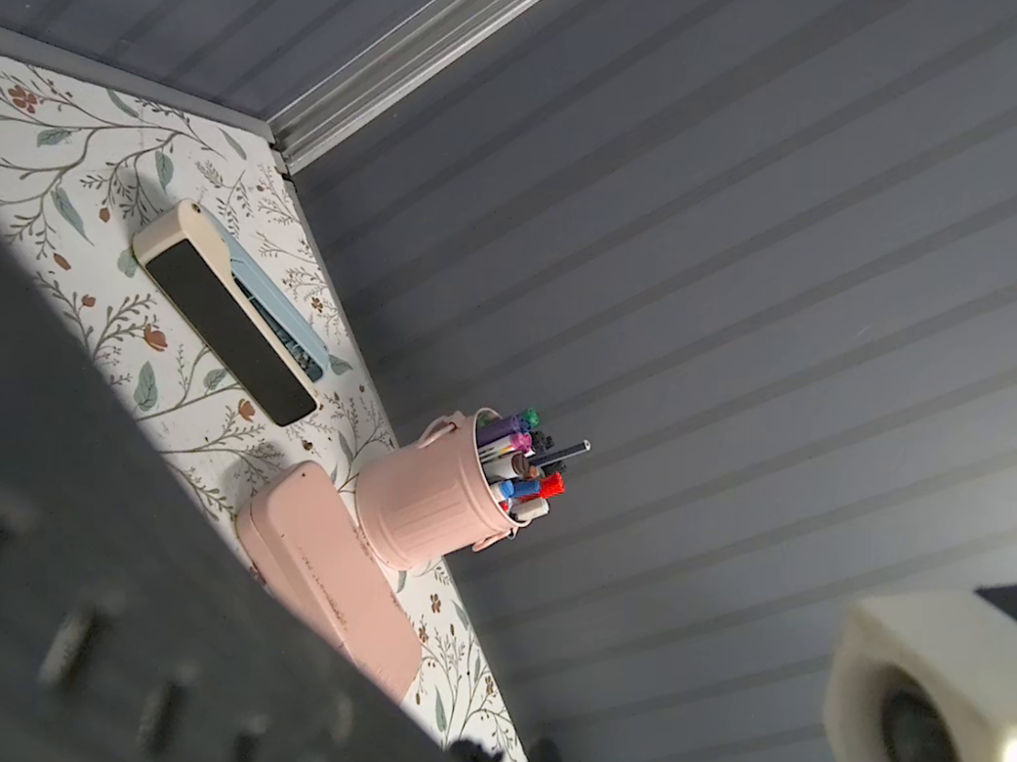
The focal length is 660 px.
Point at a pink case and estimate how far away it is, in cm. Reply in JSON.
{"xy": [301, 537], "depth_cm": 41.6}
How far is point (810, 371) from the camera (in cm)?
55.2
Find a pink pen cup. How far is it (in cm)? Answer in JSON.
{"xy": [431, 512], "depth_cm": 49.6}
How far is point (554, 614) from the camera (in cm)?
65.6
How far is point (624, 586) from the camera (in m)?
0.63
